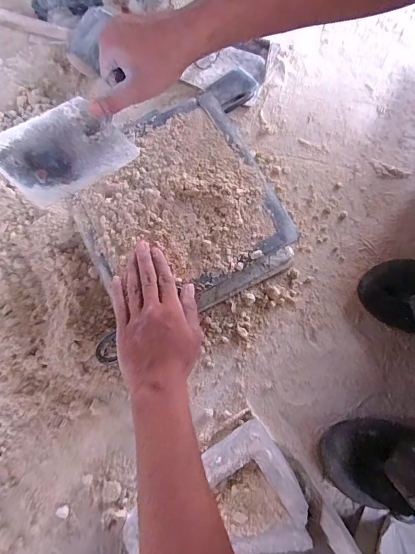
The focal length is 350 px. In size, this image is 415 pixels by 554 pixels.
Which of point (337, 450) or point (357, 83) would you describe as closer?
point (337, 450)

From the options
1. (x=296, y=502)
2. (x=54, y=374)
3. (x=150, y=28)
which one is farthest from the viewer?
(x=54, y=374)

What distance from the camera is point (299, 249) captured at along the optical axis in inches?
21.62

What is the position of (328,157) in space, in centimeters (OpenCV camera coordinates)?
(20.3, -20.1, 57.7)

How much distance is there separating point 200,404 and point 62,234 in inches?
12.89

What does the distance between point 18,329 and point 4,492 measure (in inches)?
8.81

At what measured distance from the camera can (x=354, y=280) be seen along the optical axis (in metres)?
0.537

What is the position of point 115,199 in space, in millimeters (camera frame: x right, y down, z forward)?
(-116, -99, 450)

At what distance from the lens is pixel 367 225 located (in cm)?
55.5

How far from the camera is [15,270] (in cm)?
56.8

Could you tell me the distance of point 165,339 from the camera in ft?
1.216

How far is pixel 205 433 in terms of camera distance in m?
0.504

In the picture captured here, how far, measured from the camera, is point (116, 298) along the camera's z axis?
0.411 meters

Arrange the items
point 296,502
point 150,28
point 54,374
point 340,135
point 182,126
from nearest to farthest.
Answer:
1. point 150,28
2. point 296,502
3. point 182,126
4. point 54,374
5. point 340,135

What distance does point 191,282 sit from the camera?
0.427 meters

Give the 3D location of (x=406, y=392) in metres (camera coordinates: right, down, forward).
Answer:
(0.287, 0.165, 0.503)

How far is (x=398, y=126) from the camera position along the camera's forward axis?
1.909 feet

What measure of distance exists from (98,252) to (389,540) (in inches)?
20.76

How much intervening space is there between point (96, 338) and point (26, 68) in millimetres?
511

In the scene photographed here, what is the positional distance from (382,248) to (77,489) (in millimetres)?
570

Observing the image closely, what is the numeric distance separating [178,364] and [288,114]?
465mm

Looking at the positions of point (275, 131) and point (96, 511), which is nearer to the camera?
point (96, 511)

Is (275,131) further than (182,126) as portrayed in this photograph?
Yes
